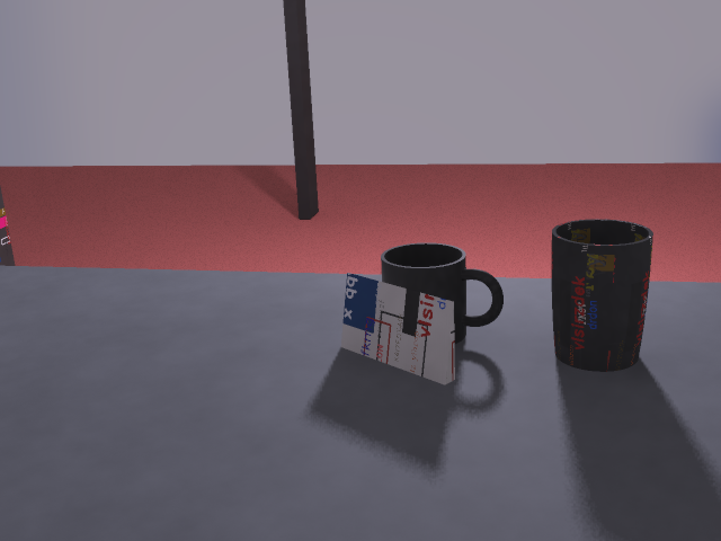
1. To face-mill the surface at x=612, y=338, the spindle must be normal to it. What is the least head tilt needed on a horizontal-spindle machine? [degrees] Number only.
4
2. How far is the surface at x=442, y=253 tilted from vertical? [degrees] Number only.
0
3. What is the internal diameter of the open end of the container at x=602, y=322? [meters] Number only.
0.073
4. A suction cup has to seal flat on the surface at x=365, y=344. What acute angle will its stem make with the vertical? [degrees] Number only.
79
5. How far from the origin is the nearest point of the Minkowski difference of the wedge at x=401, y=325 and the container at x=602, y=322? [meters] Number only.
0.090
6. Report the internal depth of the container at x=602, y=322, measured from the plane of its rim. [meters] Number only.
0.105
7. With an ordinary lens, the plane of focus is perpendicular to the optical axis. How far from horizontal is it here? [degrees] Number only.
72
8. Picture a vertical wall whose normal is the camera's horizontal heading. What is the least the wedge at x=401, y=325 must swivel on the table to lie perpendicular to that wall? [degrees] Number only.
44
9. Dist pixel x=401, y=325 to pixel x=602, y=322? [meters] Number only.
0.161
